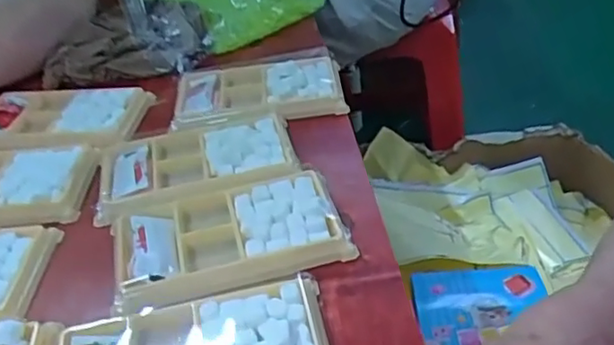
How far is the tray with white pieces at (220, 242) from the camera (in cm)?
36.9
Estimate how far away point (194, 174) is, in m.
0.419
